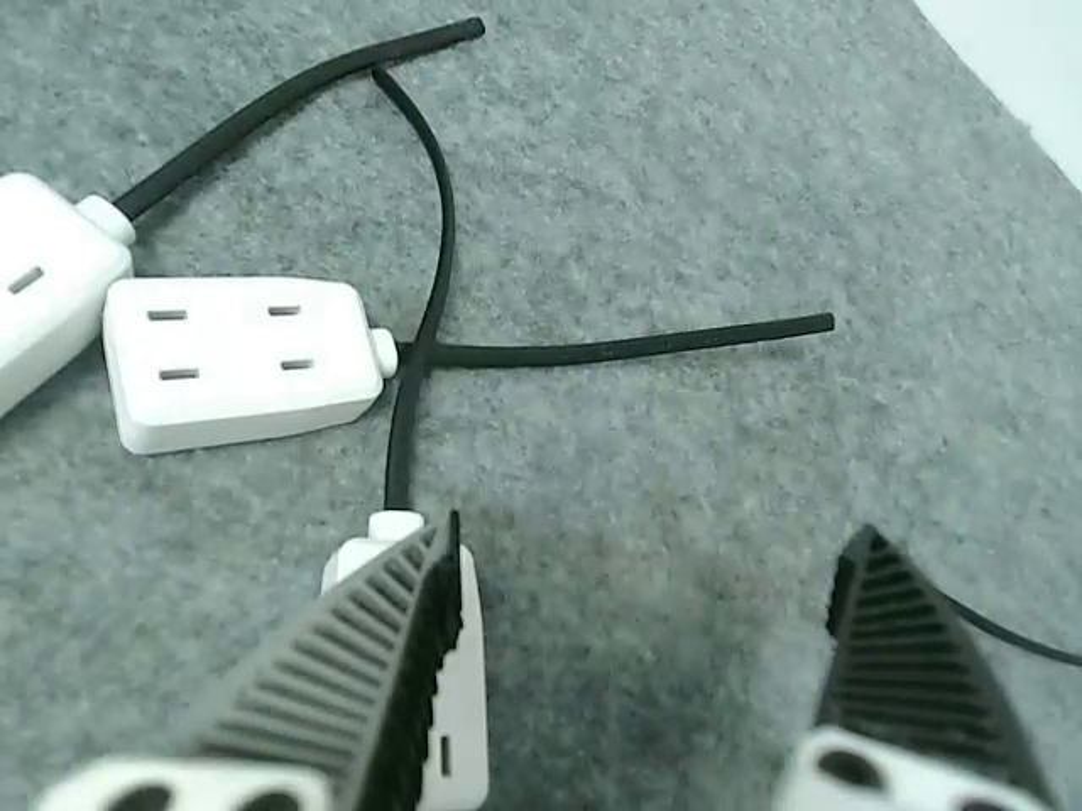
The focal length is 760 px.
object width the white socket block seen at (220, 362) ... 3.2cm
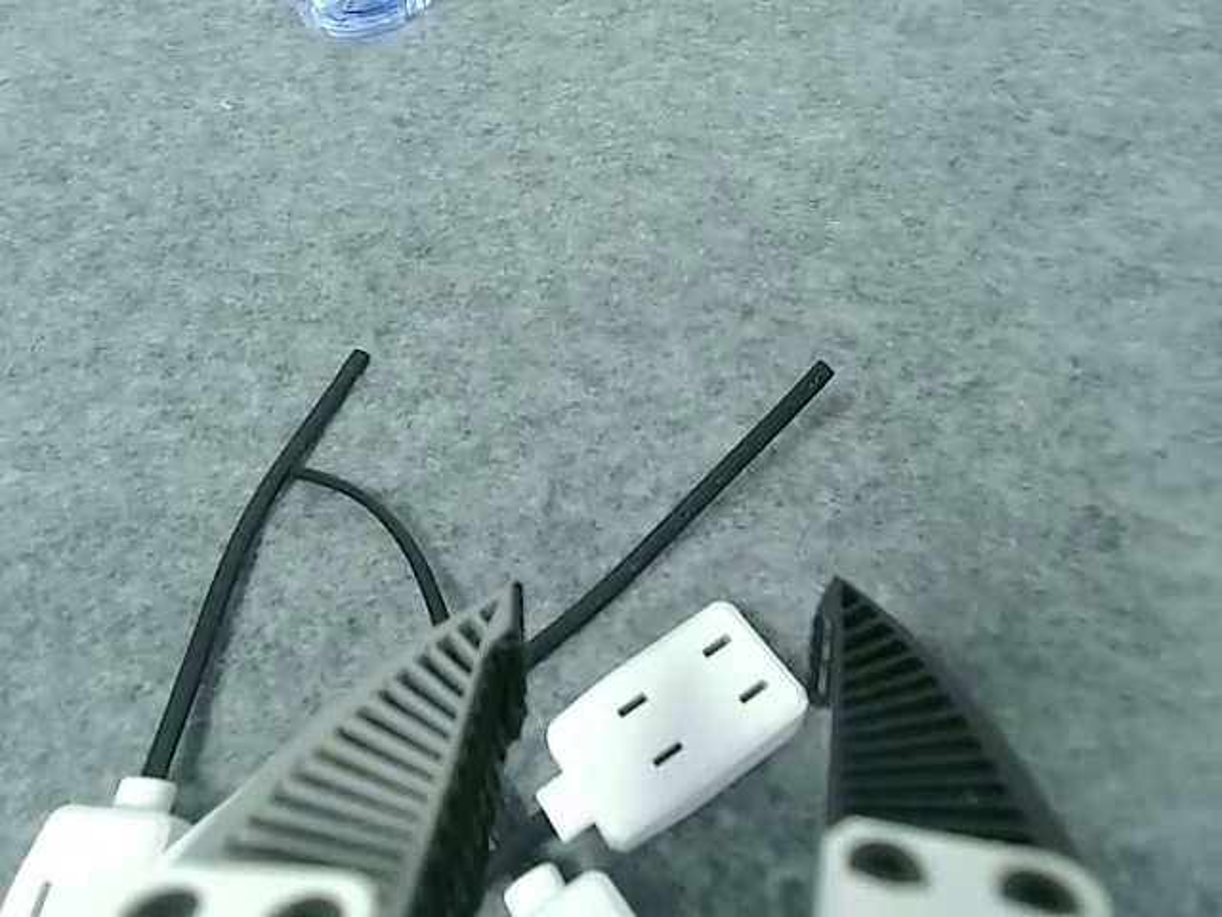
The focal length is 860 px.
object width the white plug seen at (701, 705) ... 3.1cm
